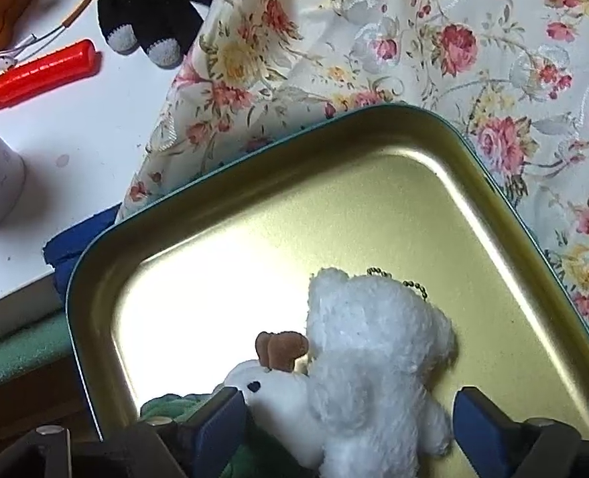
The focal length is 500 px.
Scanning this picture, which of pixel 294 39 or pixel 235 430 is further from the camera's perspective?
pixel 294 39

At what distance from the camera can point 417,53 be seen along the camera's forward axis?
0.800 ft

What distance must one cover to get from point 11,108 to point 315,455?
0.324 meters

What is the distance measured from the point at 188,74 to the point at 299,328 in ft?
0.403

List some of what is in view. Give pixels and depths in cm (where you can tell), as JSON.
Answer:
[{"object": "white plush bear", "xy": [371, 374], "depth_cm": 16.4}, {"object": "bead chain", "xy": [401, 280]}, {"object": "gold tin tray", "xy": [187, 220], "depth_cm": 24.2}]

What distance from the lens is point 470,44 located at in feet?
0.706

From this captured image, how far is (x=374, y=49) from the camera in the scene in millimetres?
265

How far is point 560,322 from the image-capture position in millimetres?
190

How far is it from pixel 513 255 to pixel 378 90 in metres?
0.115

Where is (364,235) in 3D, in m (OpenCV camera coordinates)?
(0.033, -0.002, 0.233)

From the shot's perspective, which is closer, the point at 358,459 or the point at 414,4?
the point at 358,459

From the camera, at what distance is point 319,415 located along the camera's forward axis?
152mm

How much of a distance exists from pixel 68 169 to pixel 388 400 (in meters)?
0.237

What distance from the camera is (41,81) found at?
0.314m

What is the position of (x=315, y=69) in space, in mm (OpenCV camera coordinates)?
(10, -88, 251)

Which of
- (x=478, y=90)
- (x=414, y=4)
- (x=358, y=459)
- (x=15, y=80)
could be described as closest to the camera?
(x=358, y=459)

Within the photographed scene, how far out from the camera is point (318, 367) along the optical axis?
0.163 metres

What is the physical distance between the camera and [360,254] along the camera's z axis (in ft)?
0.756
